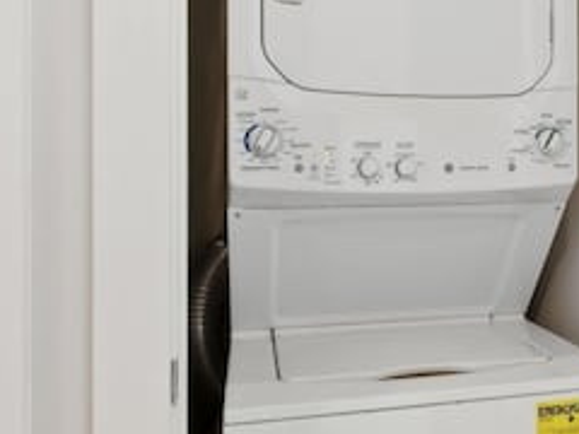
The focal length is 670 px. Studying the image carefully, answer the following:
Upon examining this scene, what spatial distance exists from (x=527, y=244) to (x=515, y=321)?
20 cm

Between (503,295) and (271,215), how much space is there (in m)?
0.57

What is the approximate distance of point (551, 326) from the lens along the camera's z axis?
5.20 feet

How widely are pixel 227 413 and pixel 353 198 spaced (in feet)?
1.38

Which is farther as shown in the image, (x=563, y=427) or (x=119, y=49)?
(x=563, y=427)

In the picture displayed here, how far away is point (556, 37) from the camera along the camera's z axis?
4.04 feet

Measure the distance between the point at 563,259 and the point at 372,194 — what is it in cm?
61

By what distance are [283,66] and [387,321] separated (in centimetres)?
61

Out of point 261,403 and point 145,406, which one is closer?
point 145,406

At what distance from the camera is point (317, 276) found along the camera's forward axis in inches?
54.7

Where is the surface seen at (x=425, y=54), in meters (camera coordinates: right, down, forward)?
(0.26, -0.30, 1.21)

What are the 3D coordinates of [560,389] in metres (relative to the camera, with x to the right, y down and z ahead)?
(0.48, 0.30, 1.12)

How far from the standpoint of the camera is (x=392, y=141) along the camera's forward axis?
122 cm

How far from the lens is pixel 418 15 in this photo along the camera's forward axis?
1.21 metres

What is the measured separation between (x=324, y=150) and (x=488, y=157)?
31 cm

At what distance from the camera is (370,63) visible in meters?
1.20

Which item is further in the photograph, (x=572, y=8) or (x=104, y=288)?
(x=572, y=8)

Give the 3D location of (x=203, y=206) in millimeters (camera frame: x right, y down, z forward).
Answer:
(-221, -36, 1976)

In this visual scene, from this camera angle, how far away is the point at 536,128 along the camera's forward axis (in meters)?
1.24

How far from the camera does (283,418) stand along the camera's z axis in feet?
3.57

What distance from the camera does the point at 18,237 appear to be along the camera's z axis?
2.94 feet
